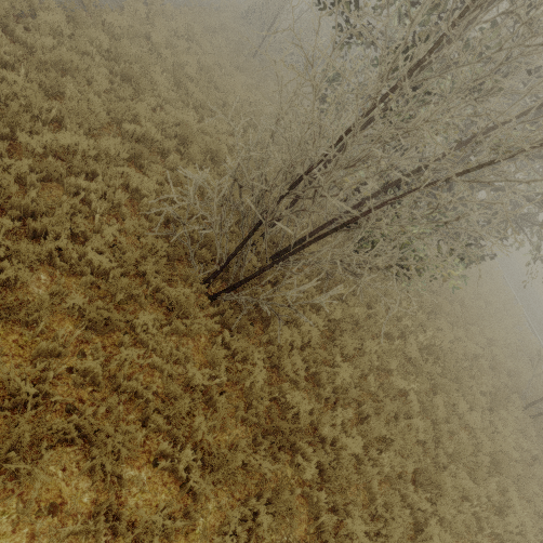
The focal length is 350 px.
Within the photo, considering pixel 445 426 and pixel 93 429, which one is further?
pixel 445 426

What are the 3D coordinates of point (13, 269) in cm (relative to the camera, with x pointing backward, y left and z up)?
(-491, 347, 2)

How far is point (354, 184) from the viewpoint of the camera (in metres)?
5.26

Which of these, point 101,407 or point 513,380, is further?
point 513,380

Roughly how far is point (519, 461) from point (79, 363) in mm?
12587

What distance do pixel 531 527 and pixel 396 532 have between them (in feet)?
18.1

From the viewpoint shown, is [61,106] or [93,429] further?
[61,106]

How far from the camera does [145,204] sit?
7.46 m

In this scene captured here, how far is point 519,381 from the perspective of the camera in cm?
1338

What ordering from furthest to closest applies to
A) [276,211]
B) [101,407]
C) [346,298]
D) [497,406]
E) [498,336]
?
[498,336] > [497,406] > [346,298] > [276,211] > [101,407]

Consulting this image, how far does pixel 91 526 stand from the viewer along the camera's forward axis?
3824 mm

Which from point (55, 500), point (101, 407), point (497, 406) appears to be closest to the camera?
point (55, 500)

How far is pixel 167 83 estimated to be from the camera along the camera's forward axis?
10.9m

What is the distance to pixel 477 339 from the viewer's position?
46.4 feet

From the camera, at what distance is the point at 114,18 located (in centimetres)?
1106

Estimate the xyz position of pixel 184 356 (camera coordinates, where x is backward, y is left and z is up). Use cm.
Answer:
(-585, 142, -140)

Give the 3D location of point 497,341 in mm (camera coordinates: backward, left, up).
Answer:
(-15146, -10276, -3170)

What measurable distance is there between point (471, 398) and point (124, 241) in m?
10.8

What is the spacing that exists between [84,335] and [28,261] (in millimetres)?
1320

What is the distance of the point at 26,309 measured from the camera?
16.2ft

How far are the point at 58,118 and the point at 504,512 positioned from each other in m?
13.8

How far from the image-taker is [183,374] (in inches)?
229

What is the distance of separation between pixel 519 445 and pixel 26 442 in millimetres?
12939
